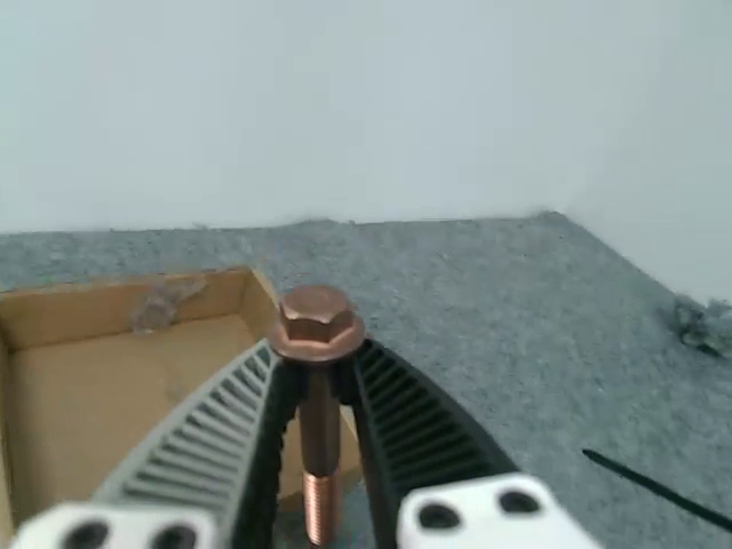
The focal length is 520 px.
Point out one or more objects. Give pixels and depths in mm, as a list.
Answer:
- bolt (317,400): 123 mm
- box (93,379): 307 mm

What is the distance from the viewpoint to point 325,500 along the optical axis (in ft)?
0.48

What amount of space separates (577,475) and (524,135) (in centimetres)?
41.5

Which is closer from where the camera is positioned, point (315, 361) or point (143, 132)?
point (315, 361)

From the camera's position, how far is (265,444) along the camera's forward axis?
0.310ft

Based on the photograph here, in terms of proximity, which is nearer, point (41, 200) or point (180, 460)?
point (180, 460)

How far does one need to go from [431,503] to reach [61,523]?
5.2 cm

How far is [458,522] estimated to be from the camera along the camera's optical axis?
7.4cm

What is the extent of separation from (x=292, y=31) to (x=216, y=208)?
0.541 ft

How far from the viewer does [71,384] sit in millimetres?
301

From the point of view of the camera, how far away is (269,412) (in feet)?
0.33

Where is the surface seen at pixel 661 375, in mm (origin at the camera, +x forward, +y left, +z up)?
(473, -271, -89)

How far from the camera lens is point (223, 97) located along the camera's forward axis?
412 mm

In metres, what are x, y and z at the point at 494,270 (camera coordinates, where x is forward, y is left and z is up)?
(0.552, -0.139, 0.009)

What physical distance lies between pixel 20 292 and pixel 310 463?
0.24 metres

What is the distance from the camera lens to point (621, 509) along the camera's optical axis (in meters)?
0.34

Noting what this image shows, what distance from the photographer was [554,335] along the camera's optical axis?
1.575ft

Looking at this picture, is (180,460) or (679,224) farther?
(679,224)
